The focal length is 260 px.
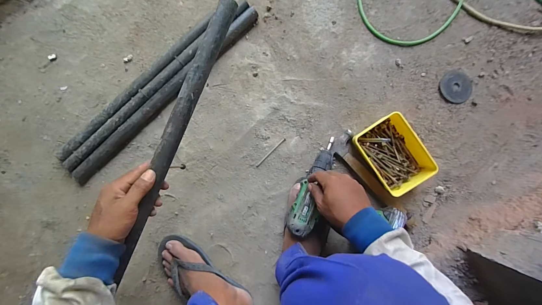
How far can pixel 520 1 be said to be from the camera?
24.27 inches

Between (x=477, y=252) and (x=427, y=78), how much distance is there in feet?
1.268

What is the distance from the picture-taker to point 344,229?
1.392 ft

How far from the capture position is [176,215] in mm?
635

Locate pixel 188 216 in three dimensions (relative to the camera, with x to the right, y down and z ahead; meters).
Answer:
(-0.201, 0.154, 0.630)

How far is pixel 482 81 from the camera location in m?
0.611

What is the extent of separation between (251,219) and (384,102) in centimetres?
42.7

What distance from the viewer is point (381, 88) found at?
625mm

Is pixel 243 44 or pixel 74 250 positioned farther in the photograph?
pixel 243 44

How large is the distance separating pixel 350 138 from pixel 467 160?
278 millimetres

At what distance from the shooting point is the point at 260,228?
62.8 cm

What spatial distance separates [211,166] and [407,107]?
494 millimetres

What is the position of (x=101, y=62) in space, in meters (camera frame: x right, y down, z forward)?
(-0.440, -0.233, 0.672)

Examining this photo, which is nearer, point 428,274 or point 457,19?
point 428,274

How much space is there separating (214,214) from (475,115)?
662 mm

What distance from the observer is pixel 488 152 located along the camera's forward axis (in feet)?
1.974

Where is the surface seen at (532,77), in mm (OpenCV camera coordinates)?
(610, -176, 606)

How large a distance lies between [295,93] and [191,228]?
417 mm

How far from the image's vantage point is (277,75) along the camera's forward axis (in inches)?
25.66

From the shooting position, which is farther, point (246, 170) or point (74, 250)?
point (246, 170)

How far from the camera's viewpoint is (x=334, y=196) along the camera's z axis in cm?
44.7
